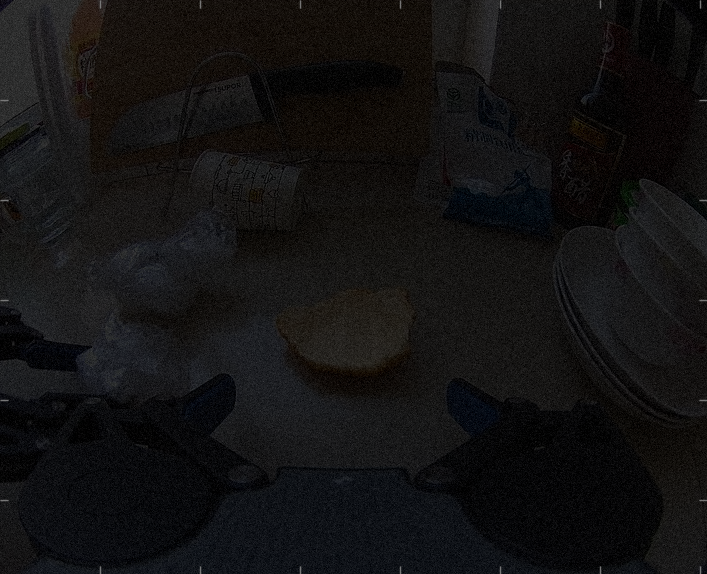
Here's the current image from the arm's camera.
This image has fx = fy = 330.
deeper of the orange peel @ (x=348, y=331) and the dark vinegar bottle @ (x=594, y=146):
the dark vinegar bottle
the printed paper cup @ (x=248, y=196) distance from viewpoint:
22.8 cm
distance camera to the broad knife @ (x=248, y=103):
23.8 cm
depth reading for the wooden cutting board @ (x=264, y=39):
21.9 cm
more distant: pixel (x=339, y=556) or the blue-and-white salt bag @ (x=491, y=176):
the blue-and-white salt bag @ (x=491, y=176)
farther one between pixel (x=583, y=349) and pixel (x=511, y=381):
pixel (x=511, y=381)
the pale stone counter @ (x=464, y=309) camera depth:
21.3 cm
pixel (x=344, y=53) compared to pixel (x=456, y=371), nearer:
pixel (x=456, y=371)
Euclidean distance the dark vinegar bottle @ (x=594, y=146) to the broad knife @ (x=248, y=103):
32.8 cm
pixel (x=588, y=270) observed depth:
20.0 cm
